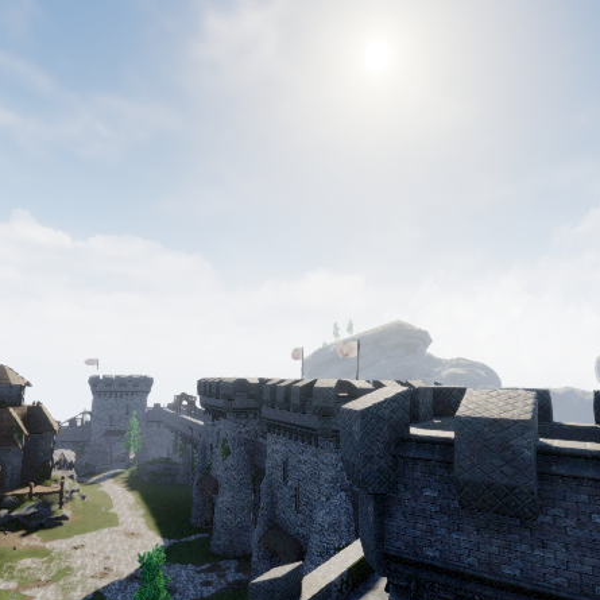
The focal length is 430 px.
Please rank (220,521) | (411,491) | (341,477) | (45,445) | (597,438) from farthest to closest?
(45,445) > (220,521) > (341,477) > (597,438) > (411,491)

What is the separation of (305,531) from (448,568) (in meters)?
22.5

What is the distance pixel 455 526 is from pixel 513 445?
86.7 inches

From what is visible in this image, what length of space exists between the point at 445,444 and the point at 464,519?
1.50 m

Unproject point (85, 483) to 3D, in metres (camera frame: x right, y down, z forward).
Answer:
(-34.26, 29.83, 66.69)

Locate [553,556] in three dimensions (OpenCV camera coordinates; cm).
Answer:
(460, 470, 743)

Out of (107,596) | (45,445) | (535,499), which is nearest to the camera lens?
(535,499)

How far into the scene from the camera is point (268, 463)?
34248 millimetres

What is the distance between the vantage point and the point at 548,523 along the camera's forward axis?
24.9 feet

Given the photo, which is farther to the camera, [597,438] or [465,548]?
[597,438]

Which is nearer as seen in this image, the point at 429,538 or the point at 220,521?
the point at 429,538

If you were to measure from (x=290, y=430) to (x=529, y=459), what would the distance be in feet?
82.5

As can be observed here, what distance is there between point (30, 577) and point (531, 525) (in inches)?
1678

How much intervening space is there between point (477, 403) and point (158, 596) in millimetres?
12620

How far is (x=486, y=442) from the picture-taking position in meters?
7.91

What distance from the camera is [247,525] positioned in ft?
138

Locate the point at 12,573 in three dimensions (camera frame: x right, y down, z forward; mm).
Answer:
(-24764, 23854, 35296)

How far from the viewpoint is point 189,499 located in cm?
5861

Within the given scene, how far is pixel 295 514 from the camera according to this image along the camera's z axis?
29.4 meters

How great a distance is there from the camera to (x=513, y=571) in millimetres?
7714

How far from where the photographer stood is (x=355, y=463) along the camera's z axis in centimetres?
920

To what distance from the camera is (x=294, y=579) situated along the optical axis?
13.2 meters

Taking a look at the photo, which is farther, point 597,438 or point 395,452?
point 597,438
